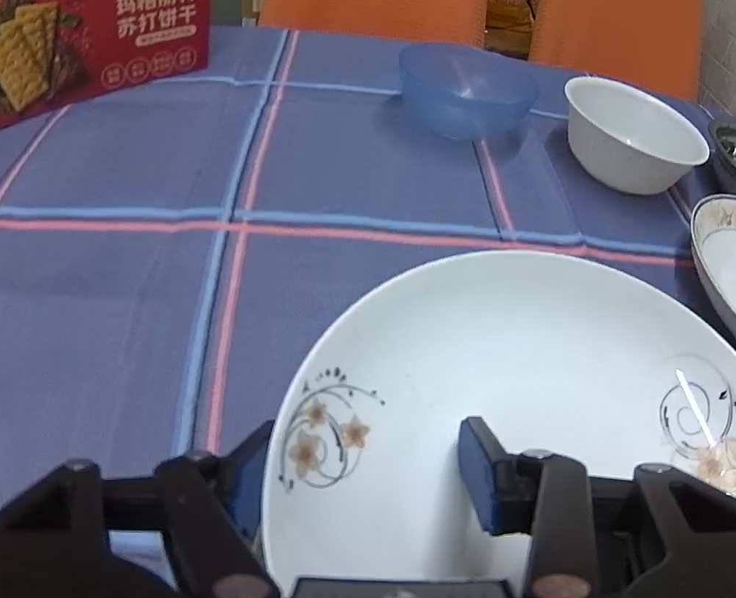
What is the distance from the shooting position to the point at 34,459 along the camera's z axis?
0.171m

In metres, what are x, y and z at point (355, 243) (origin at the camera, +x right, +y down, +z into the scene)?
(-0.006, -0.028, 0.272)

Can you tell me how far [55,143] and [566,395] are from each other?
33.0cm

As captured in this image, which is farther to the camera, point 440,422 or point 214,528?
point 440,422

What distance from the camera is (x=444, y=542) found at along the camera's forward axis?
14.0cm

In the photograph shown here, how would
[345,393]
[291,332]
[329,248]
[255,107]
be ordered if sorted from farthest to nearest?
1. [255,107]
2. [329,248]
3. [291,332]
4. [345,393]

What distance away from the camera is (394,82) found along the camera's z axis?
15.92 inches

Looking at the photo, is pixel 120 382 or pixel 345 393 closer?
pixel 345 393

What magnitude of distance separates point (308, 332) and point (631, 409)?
5.24 inches

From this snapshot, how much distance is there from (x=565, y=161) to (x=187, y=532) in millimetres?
357

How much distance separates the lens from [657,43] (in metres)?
0.835

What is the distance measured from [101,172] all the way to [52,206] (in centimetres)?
3.8

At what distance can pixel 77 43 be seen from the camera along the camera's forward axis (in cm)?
30.8

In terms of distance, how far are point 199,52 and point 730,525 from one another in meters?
0.426

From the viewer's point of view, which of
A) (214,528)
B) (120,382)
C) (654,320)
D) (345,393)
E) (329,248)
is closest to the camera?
(214,528)

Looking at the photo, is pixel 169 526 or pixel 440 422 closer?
pixel 169 526

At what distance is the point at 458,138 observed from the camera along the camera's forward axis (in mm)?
356

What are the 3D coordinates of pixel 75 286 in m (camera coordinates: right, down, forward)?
(-0.137, -0.006, 0.229)

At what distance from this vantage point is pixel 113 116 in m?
0.329

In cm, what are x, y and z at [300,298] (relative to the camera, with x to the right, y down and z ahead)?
(-3.0, 0.0, 24.2)

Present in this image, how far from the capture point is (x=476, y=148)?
351mm

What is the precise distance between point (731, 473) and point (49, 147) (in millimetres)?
394

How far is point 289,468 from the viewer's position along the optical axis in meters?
0.123
